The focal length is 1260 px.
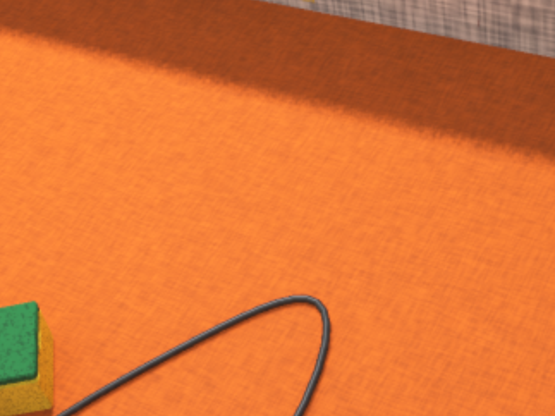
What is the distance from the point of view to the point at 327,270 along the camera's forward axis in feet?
2.50

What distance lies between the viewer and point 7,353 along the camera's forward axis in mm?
709

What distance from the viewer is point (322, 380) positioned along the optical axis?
706 mm

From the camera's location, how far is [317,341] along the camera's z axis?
72.6 centimetres

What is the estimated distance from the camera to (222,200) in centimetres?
81.6

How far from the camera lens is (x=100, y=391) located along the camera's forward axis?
0.72 m

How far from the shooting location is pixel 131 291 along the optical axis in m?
0.78

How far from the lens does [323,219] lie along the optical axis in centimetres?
79.0
